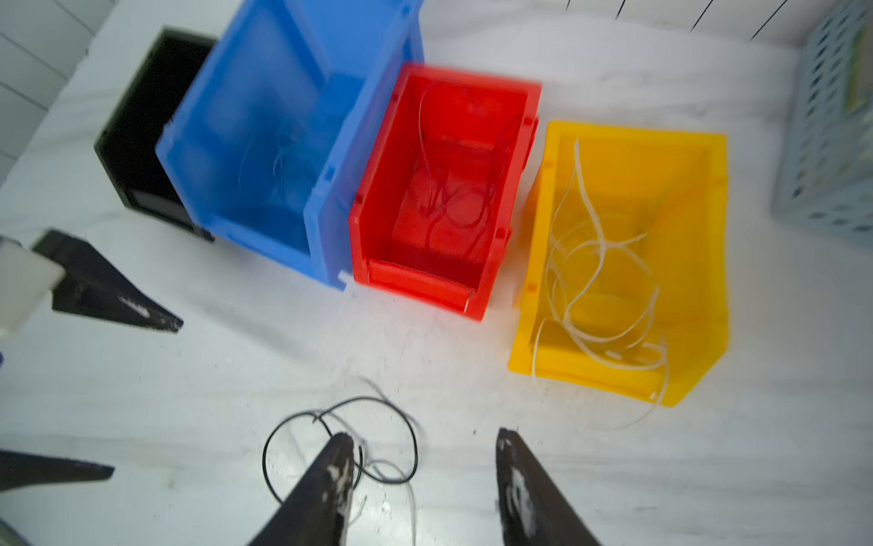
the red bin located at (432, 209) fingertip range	24.6 cm
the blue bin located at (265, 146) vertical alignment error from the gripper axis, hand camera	5.6 cm up
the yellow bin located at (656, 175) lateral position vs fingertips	18.7 cm right
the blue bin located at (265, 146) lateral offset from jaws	16.8 cm left
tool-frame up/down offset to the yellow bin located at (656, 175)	4.4 cm up
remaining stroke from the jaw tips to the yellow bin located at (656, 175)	19.4 cm
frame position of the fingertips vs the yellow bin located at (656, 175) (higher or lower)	lower
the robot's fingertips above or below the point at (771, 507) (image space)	above
